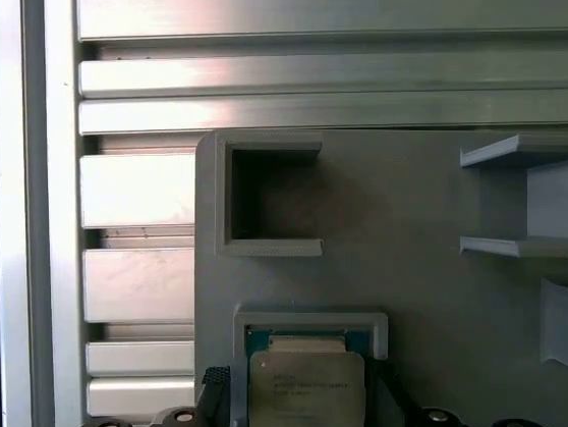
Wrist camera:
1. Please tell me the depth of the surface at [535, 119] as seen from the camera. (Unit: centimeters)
17.1 cm
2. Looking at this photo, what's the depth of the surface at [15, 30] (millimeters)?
167 mm
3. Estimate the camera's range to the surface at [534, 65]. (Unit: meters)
0.172 m
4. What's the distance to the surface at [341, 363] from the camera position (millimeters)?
145 mm
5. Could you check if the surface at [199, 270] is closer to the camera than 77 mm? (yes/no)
no
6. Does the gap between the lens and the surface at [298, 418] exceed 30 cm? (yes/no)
no
